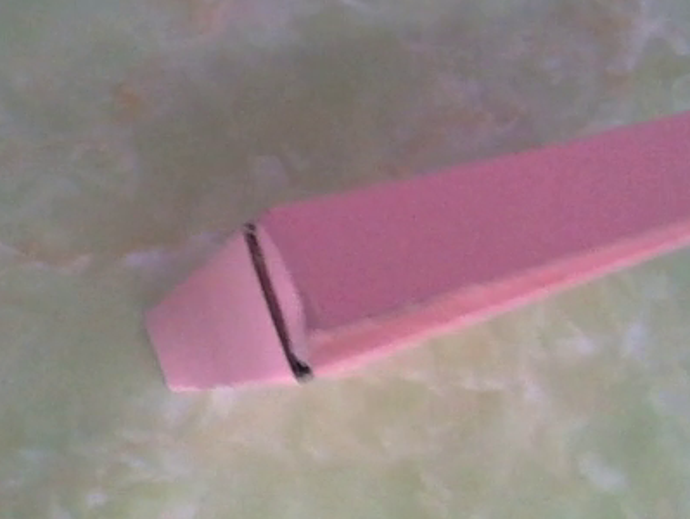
Camera distance of the paper box near (535, 232)? Roughly is fine.
Depth: 13 cm.

which is nearer, the surface at (303, 220) or the surface at (9, 206)
Pretty sure it's the surface at (303, 220).

How far do you reckon the paper box near (535, 232) is from the surface at (303, 220)? Roughly is fine.
Estimated: 4 cm.

